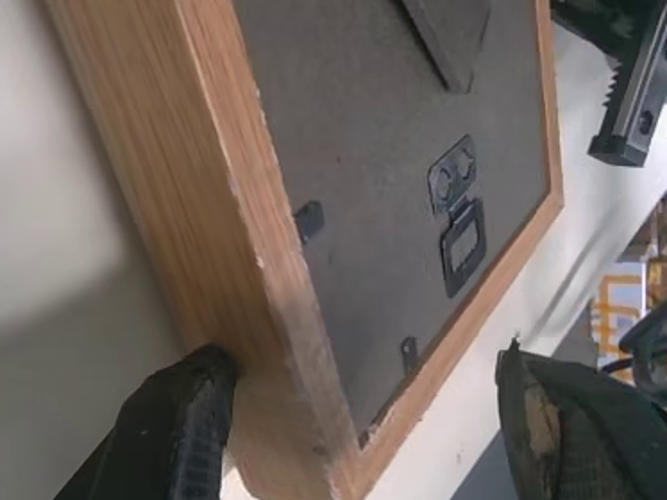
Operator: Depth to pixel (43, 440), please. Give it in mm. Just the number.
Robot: 89
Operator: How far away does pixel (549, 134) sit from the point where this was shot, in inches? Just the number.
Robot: 7.5
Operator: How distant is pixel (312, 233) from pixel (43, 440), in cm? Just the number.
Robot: 4.7
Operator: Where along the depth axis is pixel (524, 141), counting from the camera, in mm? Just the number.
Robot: 181
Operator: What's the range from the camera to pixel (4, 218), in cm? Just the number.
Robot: 8.5
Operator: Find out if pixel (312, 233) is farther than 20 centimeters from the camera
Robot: No.
